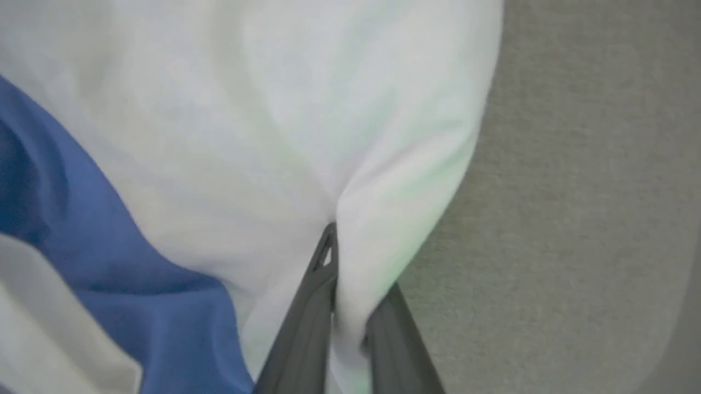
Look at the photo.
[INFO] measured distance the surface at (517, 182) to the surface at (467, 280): 4.9 centimetres
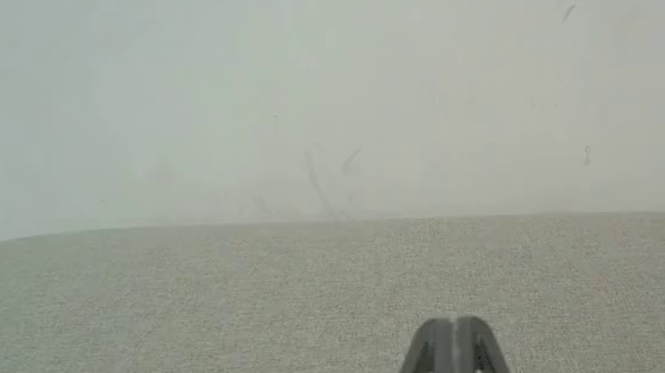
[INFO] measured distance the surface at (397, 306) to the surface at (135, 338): 13.6 centimetres
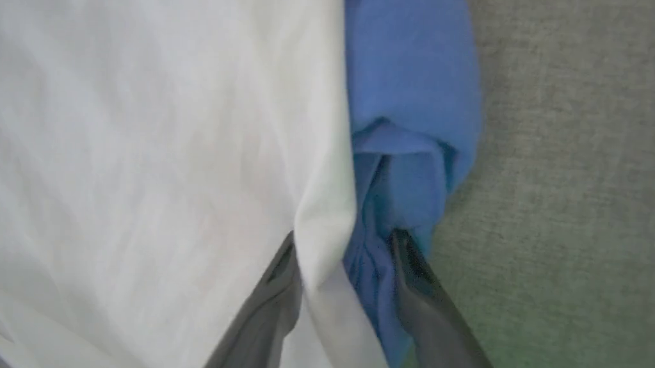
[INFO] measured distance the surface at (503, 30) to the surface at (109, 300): 18.9 centimetres
